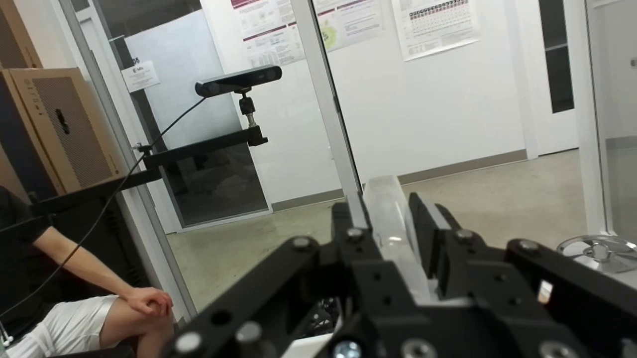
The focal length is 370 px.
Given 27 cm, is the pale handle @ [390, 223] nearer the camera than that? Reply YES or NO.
YES
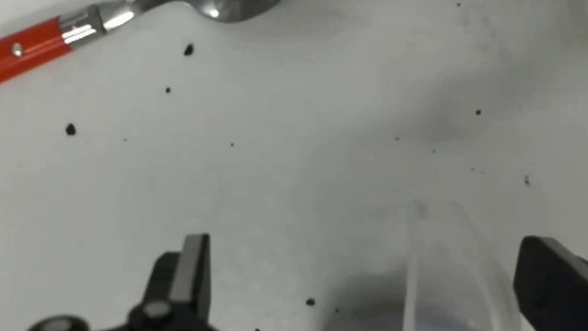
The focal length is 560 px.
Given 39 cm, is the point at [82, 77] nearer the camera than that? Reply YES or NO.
YES
